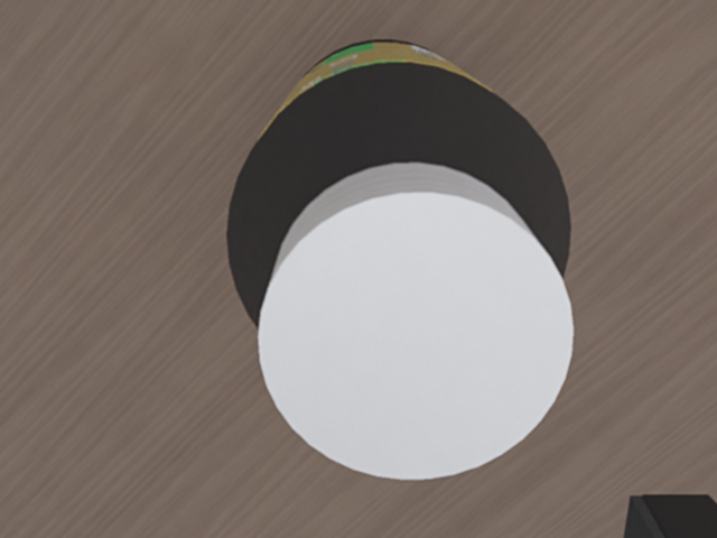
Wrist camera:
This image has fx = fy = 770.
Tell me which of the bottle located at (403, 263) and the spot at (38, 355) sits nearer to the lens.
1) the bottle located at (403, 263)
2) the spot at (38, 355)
1
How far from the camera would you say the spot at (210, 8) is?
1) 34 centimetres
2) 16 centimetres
2
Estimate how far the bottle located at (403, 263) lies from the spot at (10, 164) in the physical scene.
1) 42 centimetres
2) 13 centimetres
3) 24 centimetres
2
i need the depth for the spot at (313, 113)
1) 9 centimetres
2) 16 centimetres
1
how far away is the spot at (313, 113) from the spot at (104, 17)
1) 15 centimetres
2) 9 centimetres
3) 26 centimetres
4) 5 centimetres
2
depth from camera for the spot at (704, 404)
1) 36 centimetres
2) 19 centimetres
2
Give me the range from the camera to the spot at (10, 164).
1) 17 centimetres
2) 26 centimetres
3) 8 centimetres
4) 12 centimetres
1
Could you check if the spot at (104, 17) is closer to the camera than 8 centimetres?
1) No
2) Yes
1
